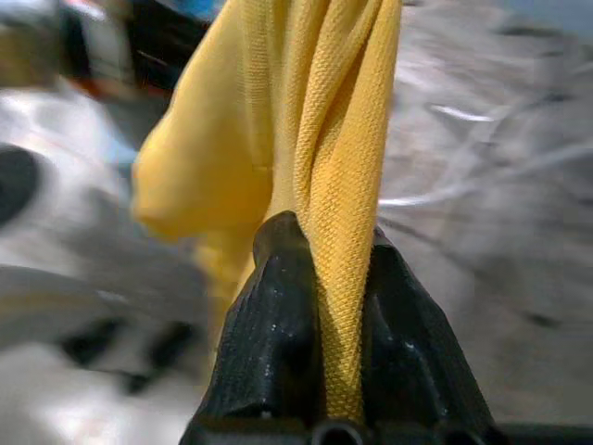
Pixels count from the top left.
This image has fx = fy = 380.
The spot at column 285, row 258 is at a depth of 2.5 inches.
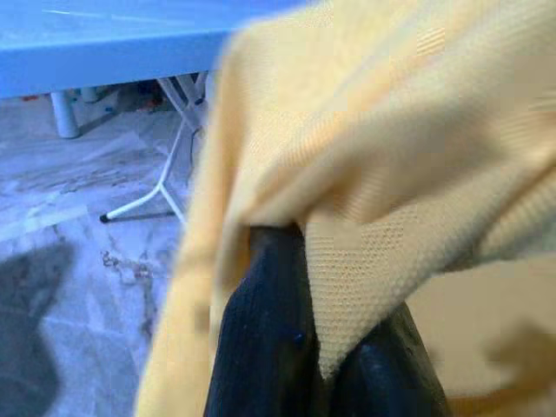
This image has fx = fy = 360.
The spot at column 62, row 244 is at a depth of 43.9 inches.
